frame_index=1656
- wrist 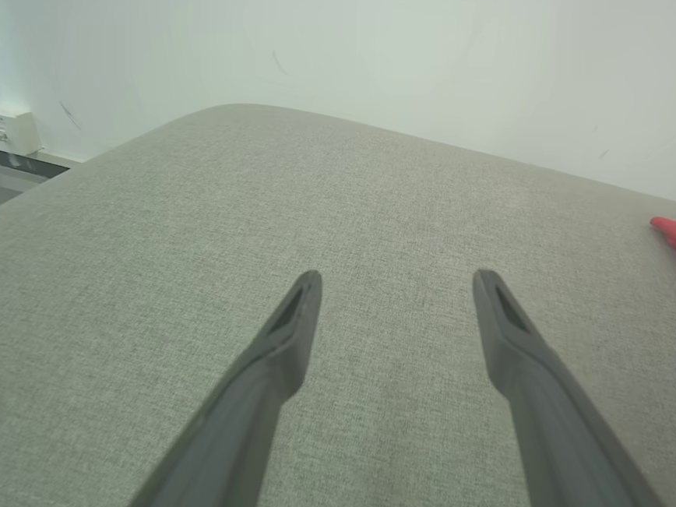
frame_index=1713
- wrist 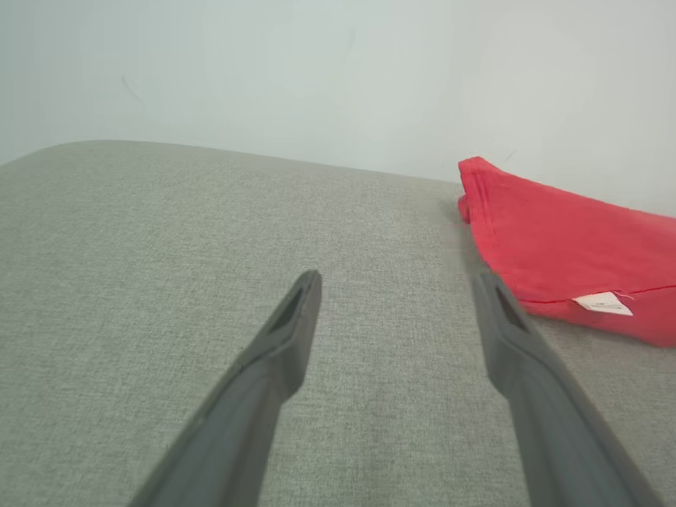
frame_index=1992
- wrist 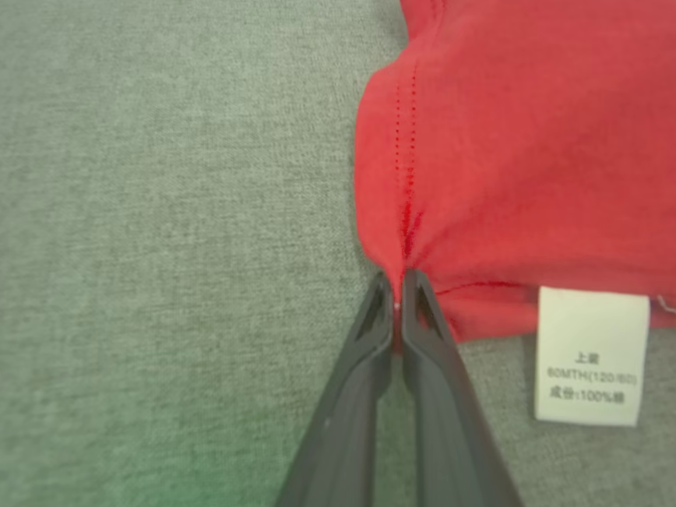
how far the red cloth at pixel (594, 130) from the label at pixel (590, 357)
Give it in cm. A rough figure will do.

7

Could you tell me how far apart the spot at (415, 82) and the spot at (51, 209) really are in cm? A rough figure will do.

11

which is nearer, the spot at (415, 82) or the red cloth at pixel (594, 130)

red cloth at pixel (594, 130)

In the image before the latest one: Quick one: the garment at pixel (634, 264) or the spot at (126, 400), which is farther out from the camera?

garment at pixel (634, 264)

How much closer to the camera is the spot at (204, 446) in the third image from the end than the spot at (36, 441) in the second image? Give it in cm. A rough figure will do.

11

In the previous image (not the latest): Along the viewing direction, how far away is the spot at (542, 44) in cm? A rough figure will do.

52

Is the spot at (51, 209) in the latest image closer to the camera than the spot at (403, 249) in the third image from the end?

yes

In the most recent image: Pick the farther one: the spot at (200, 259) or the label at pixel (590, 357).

spot at (200, 259)

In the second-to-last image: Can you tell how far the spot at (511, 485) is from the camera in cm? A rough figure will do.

16

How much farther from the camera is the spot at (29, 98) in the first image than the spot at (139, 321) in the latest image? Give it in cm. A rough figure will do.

75

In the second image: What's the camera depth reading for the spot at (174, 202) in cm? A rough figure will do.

33

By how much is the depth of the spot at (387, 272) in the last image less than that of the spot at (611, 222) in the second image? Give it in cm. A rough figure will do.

17

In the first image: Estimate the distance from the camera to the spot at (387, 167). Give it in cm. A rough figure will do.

37

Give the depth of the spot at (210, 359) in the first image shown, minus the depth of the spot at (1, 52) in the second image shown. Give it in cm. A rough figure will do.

-39

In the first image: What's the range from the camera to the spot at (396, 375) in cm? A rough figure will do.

20

